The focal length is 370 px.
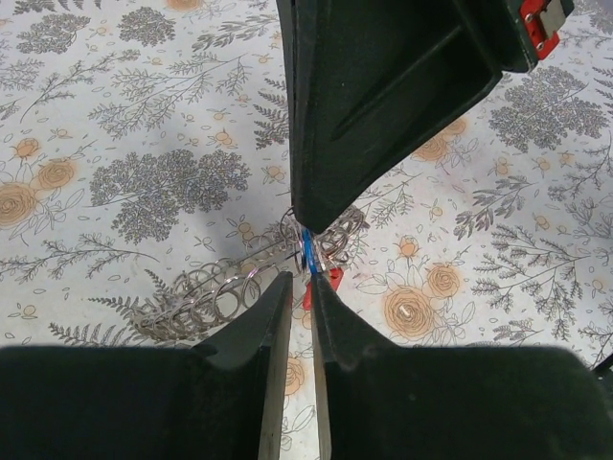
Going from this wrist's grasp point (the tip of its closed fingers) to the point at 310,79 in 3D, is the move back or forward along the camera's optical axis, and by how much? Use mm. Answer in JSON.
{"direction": "back", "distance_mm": 42}

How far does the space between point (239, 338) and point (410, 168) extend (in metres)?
0.300

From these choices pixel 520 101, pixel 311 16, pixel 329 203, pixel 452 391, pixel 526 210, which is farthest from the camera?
pixel 520 101

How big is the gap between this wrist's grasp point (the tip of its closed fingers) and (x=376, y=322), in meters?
0.153

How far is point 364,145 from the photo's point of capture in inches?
4.96

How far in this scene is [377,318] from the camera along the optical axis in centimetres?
28.5

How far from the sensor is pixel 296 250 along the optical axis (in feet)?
0.996

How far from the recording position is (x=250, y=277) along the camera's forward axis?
28.8 centimetres

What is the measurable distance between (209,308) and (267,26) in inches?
12.58

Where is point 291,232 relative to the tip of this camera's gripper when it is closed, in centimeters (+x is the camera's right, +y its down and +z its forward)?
(-1.0, -2.1, 15.9)

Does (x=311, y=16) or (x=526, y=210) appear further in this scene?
(x=526, y=210)

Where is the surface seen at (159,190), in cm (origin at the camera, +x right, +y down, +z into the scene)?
(-12.5, -3.7, 31.2)

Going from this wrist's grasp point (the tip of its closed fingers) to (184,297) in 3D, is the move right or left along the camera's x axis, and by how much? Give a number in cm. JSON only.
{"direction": "left", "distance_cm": 8.9}

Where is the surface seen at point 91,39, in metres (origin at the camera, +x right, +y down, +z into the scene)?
(-0.222, -0.199, 0.377)

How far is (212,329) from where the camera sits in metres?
0.269

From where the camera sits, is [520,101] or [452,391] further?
[520,101]

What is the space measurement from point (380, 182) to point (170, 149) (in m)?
0.190

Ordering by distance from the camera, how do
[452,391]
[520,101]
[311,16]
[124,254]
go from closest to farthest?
1. [452,391]
2. [311,16]
3. [124,254]
4. [520,101]

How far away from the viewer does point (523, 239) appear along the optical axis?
0.329 metres

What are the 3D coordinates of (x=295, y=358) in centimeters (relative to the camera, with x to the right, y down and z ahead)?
(-0.9, 8.9, 26.6)

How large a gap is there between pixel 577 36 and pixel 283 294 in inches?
21.94

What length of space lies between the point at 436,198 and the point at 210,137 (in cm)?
21.3

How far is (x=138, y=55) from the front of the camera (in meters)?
0.374

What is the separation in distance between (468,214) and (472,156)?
67 millimetres

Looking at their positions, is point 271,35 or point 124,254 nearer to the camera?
point 124,254

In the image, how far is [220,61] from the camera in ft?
1.255

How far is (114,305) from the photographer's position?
0.269m
